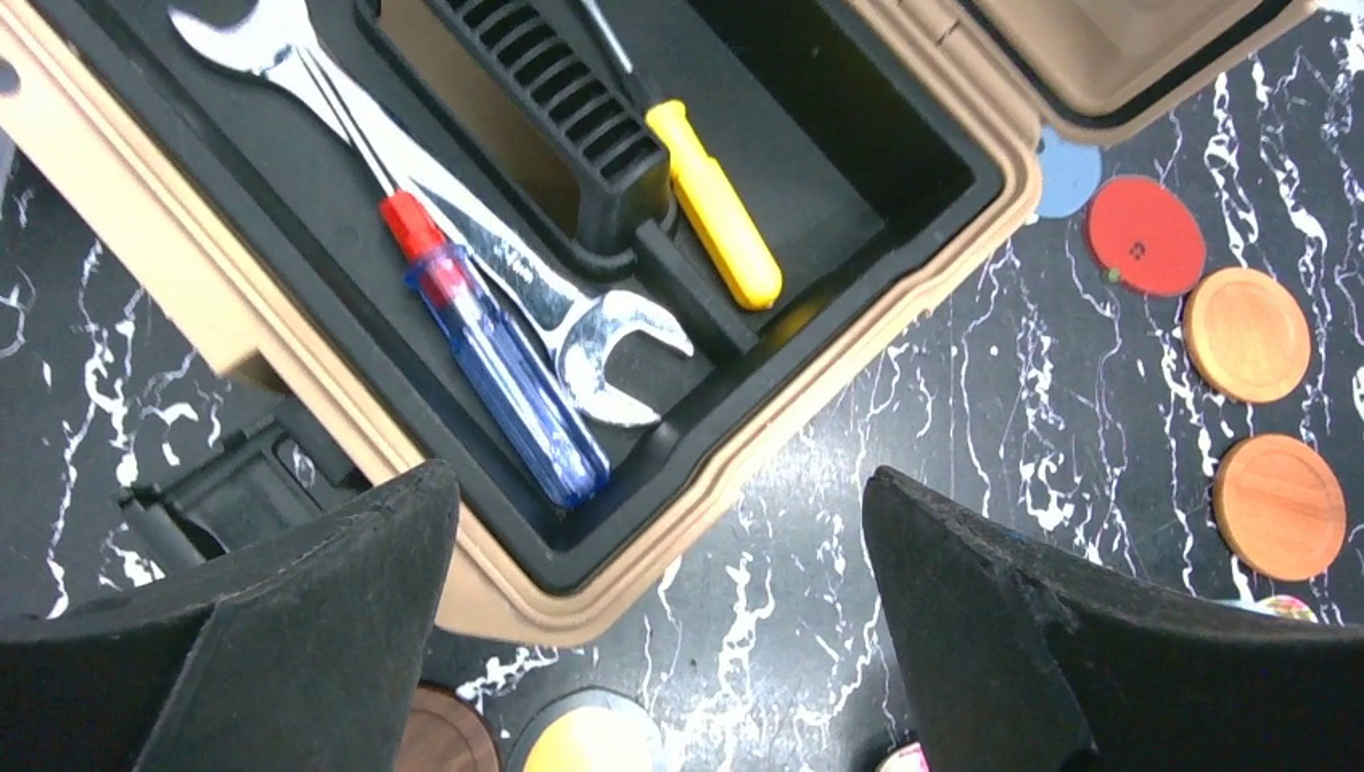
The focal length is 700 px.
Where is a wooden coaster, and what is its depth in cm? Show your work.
Location: (1276, 486)
Edge pixels: (1279, 435), (1279, 578)
Size in the image = 578 - 435 = 143 px
Real size: about 8.9 cm
Distance from the camera = focal length * real size / size in the image = 700 * 8.9 / 143 = 43.6 cm
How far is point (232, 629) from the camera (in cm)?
7.2
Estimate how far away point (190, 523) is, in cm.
20.7
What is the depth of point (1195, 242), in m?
0.456
